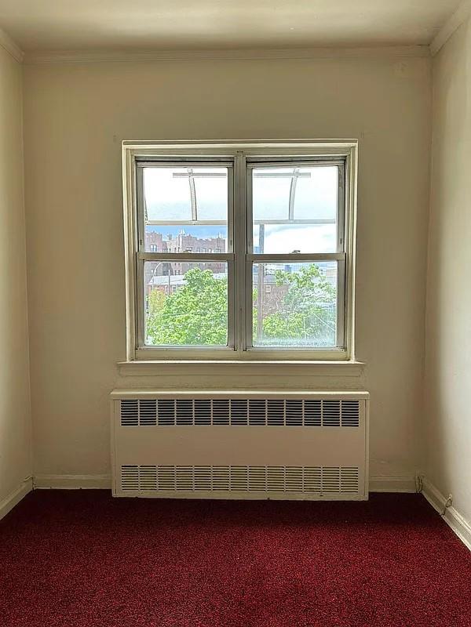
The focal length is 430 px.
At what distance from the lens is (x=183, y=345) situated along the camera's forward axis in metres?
2.94

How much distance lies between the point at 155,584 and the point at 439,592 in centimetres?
123

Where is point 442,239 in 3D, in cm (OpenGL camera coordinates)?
(121, 44, -255)

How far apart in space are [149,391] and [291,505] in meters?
1.12

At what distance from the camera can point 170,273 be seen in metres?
2.93

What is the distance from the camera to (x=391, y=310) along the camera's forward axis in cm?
275

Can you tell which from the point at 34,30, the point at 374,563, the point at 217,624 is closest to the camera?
the point at 217,624

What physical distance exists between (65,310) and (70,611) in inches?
65.6

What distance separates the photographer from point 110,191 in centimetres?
275

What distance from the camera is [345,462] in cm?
267

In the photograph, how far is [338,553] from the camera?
2.14 meters

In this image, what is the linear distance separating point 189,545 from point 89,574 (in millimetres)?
489

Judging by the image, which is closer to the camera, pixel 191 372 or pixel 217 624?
pixel 217 624

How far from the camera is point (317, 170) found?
2873 millimetres

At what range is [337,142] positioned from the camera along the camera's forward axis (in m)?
2.71

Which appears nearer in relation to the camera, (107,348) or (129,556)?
(129,556)

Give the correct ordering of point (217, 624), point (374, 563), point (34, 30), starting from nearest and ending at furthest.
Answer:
point (217, 624) < point (374, 563) < point (34, 30)

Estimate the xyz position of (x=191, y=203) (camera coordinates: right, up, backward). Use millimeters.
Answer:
(-297, 739, -2914)

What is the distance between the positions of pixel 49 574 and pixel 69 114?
256cm

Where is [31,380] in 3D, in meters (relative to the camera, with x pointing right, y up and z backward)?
(-1.33, -0.44, -2.83)

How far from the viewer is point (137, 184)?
2900mm

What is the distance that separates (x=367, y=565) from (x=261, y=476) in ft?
2.68

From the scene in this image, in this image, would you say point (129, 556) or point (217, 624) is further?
point (129, 556)
